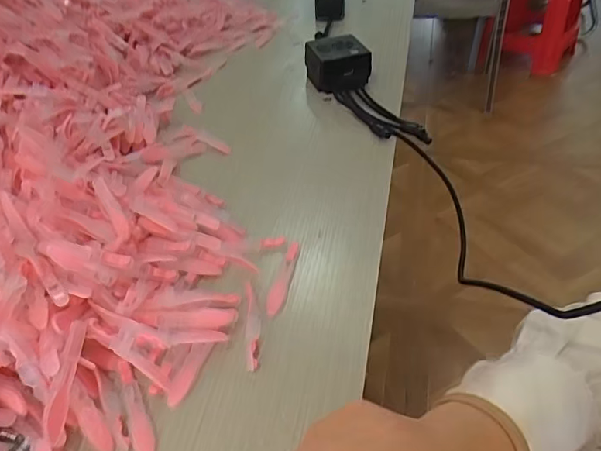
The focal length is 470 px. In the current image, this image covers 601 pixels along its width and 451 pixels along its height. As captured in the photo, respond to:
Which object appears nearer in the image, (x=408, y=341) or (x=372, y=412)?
(x=372, y=412)

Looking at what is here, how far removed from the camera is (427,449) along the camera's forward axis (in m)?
0.20

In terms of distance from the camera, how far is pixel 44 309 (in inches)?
12.84

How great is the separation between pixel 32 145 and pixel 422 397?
1051 mm

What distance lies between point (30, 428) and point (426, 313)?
1106 mm

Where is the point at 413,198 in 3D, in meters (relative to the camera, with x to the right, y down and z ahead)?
(0.356, -0.085, 1.520)

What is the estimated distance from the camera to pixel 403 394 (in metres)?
1.18

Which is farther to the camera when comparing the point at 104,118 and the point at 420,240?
the point at 420,240

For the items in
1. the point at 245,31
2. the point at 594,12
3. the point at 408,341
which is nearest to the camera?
the point at 245,31

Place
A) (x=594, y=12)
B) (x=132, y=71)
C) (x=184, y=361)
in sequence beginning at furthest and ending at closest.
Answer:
(x=594, y=12)
(x=132, y=71)
(x=184, y=361)

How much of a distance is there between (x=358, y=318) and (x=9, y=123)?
44.4 cm

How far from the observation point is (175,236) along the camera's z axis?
0.42m

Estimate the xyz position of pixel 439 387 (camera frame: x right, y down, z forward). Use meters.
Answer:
(0.328, 0.384, 1.141)

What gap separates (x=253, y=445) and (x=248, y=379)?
0.161 ft

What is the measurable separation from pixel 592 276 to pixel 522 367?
4.248 ft

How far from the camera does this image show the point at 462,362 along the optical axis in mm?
1196

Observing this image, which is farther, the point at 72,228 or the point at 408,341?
the point at 408,341

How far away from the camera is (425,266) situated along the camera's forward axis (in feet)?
4.50

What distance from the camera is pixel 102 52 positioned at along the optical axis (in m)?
0.67

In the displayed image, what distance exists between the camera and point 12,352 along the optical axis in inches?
11.57

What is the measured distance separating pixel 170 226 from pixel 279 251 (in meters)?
0.10

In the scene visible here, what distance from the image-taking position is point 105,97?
0.60 metres

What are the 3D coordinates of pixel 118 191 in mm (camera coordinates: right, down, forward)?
(-170, -31, 426)
